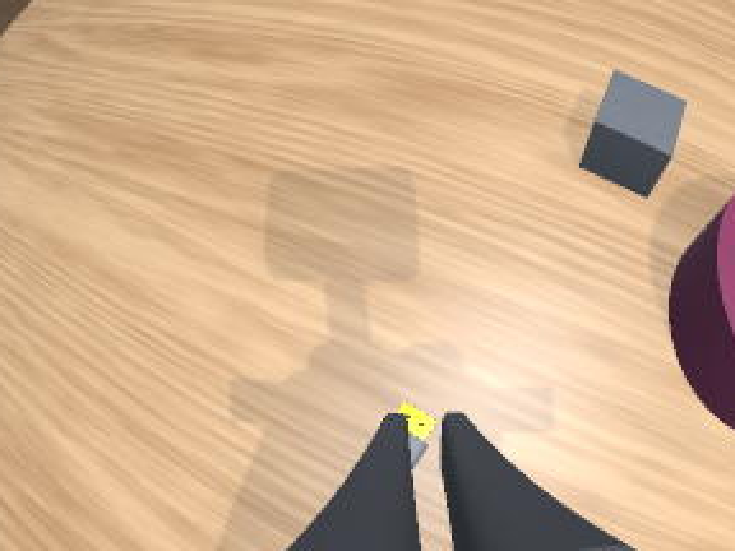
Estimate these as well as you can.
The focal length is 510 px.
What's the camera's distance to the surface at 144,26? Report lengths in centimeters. 32.6cm, roughly.
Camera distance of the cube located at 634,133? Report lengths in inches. Its depth is about 7.3in.
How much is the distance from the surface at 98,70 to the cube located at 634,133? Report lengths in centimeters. Estimated: 34.4cm.
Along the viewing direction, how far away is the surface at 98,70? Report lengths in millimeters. It's roughly 317mm from the lens.
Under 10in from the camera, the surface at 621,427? yes
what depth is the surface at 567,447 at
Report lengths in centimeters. Close to 17.8cm.
